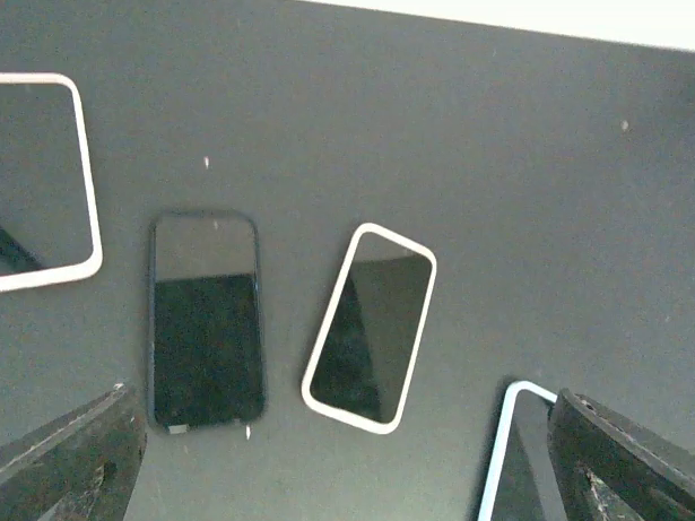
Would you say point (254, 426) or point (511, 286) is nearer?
point (254, 426)

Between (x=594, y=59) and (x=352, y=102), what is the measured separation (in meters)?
0.381

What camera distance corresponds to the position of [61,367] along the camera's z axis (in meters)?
0.271

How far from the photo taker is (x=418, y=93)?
45.4cm

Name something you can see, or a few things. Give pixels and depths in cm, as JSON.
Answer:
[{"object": "black phone", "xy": [205, 317], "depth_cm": 30.0}, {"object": "pale-cased phone", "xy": [372, 323], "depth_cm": 34.1}]

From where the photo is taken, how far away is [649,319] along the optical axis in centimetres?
46.0

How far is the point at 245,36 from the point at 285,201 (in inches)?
6.58

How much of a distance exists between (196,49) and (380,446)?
0.358 metres

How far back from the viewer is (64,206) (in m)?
0.302

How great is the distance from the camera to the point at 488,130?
47.1 centimetres

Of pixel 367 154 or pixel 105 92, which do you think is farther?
pixel 367 154

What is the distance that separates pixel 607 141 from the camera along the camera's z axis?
53.5cm

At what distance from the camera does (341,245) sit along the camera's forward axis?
365 mm

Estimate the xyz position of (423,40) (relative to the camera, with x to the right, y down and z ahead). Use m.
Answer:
(0.082, -0.240, 0.483)

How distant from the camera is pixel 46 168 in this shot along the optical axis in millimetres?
306

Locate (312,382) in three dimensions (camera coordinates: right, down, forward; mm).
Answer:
(-24, 86, 311)

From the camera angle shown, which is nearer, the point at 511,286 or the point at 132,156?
the point at 132,156

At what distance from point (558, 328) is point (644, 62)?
0.459 meters
